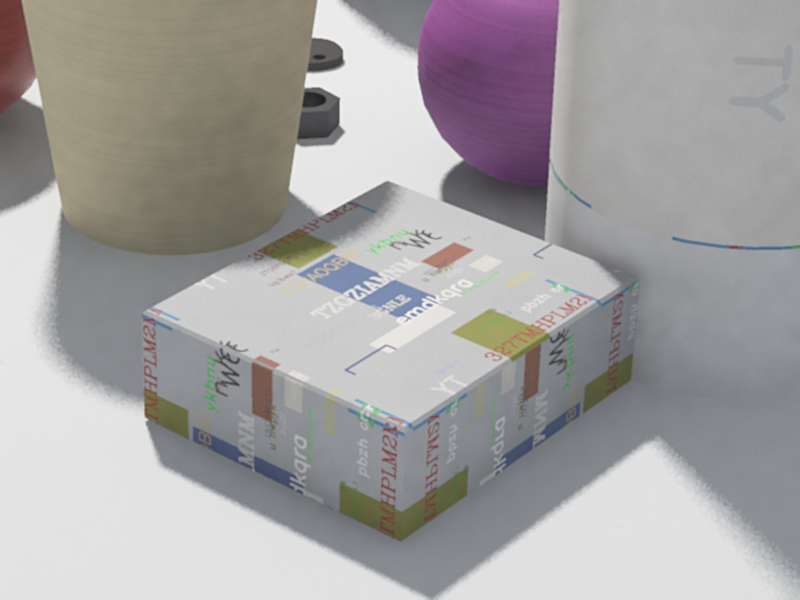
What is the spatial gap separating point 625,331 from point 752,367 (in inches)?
1.22

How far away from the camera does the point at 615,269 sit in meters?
0.580

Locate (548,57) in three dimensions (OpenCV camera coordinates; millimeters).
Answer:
(38, -62, 638)

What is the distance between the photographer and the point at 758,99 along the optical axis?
0.549 m

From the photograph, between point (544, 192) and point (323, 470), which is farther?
point (544, 192)

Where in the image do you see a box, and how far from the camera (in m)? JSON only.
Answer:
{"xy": [389, 354], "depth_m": 0.544}

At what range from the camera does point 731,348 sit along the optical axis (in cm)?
58.0

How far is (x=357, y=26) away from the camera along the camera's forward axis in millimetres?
772

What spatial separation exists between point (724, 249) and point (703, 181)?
0.018m

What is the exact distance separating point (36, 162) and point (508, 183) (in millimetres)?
130

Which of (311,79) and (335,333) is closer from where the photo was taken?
(335,333)

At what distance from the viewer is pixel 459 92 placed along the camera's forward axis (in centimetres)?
64.8

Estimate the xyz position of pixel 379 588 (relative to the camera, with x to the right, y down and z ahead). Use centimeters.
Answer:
(-0.4, 6.0, 51.8)

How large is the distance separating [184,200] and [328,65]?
125 millimetres

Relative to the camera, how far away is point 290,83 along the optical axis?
24.85 inches

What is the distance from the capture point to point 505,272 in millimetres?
577

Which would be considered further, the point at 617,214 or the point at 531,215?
the point at 531,215

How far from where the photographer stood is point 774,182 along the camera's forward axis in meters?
0.559
